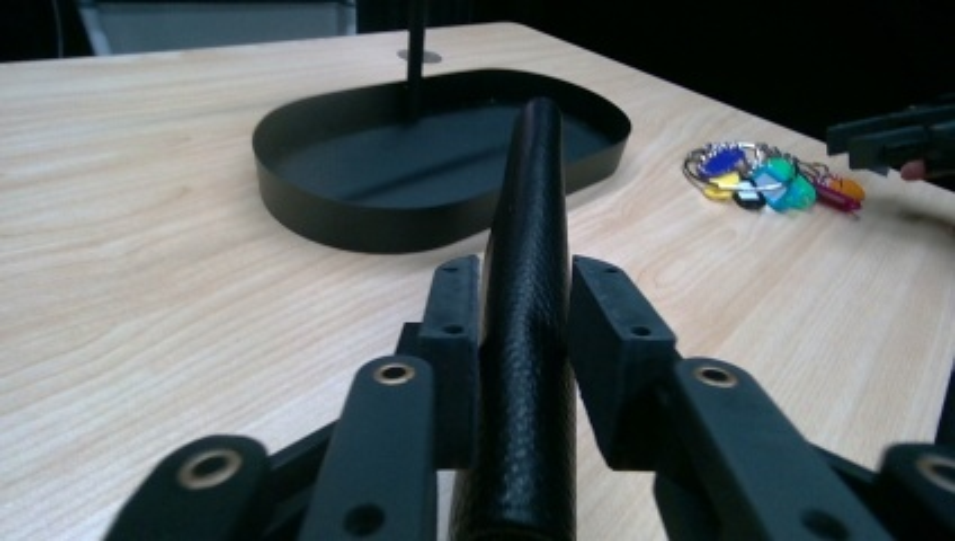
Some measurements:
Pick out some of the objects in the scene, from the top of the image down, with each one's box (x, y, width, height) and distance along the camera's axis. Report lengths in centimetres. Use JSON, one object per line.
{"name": "black oval tray", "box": [252, 70, 379, 182], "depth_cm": 32.6}
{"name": "colorful key bunch", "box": [682, 142, 183, 70], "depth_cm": 39.5}

